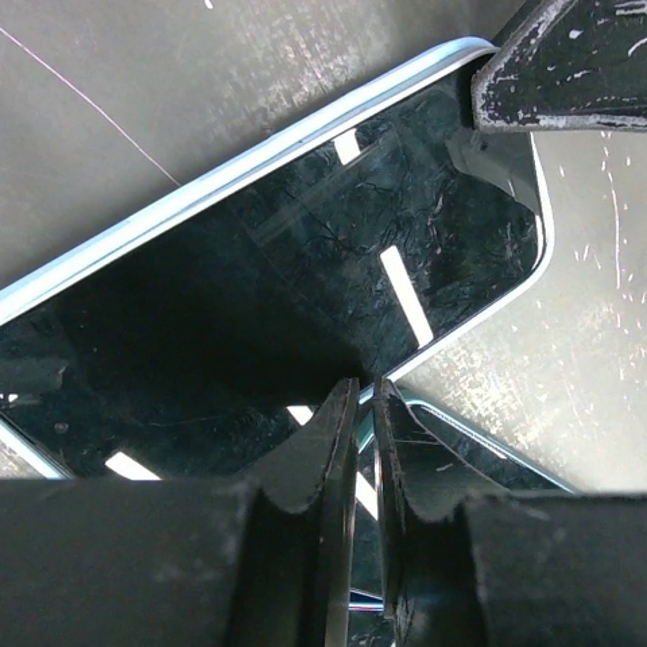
Input: Determine the left-right offset of the phone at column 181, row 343 from the fingertips. Reply in plain English.
Output: Roughly 4.4 centimeters to the left for the phone.
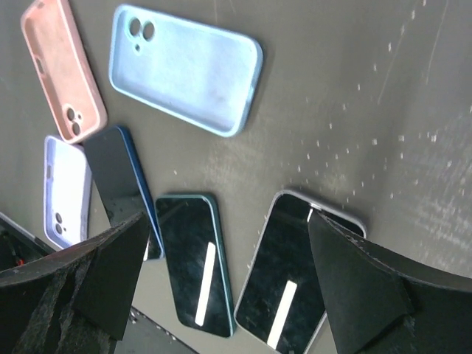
Input: Determine the left-right offset of the pink phone case at column 48, row 23 from the fingertips. Reply in plain English.
Output: Roughly 20.5 centimeters to the left for the pink phone case at column 48, row 23.
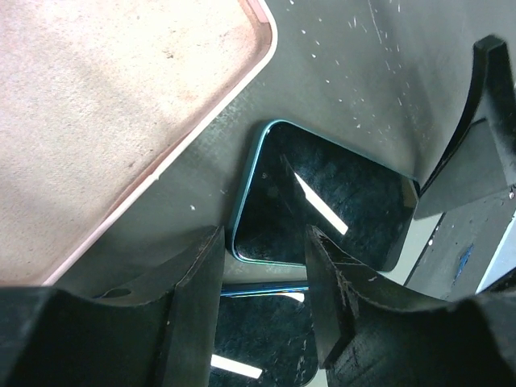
Input: Determine the left-right offset of the phone at column 301, row 179 from the fingertips. Reply in plain English.
Output: Roughly 2.0 centimeters to the right for the phone at column 301, row 179.
